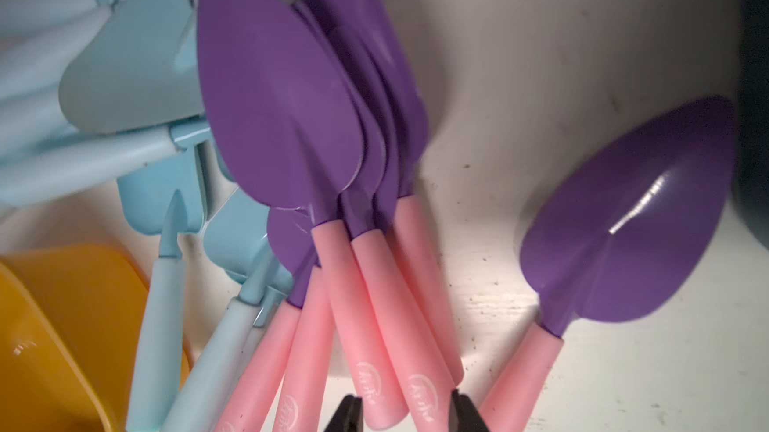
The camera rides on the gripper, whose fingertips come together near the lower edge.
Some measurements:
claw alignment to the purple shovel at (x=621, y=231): Right by 102 mm; up by 29 mm
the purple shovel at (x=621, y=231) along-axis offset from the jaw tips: 64 mm
